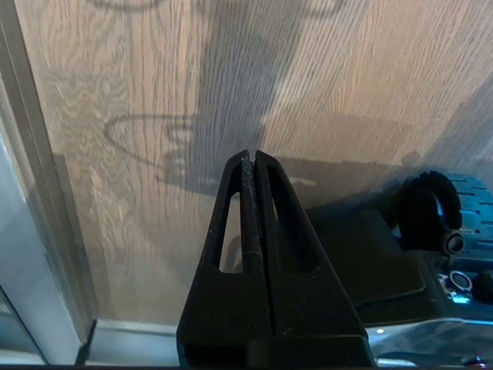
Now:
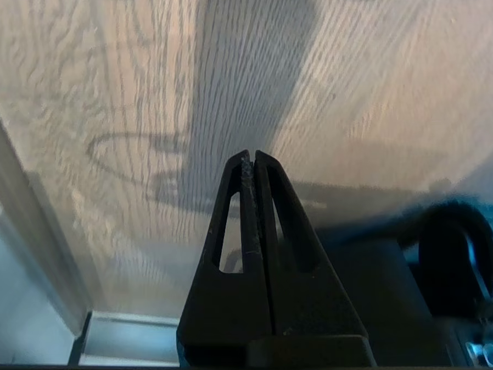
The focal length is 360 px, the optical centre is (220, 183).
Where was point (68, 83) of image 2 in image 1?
[100, 66]
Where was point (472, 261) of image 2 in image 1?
[441, 215]
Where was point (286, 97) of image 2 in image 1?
[274, 74]
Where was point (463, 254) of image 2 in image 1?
[434, 212]
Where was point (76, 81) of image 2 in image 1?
[106, 63]
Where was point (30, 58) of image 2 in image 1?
[72, 43]
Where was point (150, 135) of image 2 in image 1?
[163, 115]
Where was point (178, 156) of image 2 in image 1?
[186, 135]
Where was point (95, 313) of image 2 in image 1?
[100, 322]
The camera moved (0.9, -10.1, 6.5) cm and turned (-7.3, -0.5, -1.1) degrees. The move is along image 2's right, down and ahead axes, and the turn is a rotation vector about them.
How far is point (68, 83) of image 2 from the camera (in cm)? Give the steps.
Same point in image 1: (100, 66)
Lens distortion: small
Without the rotation = (100, 66) rotated by (7.3, 0.5, 1.1) degrees = (100, 11)
Shift in y = 11 - 83 = -72 px
Pixels from centre = 11 - 183 = -172 px
Depth = (focal length × move down - pixels from centre × move ahead) / shift = (360 × (-10.1) - (-172) × 6.5) / (-72) = (-3636 - (-1118)) / (-72) = -2518 / (-72) = 35.0 cm
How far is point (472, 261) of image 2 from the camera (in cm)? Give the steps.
Same point in image 1: (441, 215)
Lens distortion: small
Without the rotation = (441, 215) rotated by (7.3, 0.5, 1.1) degrees = (444, 173)
Shift in y = 173 - 261 = -88 px
Pixels from centre = 173 - 183 = -10 px
Depth = (focal length × move down - pixels from centre × move ahead) / shift = (360 × (-10.1) - (-10) × 6.5) / (-88) = (-3636 - (-65)) / (-88) = -3571 / (-88) = 40.6 cm
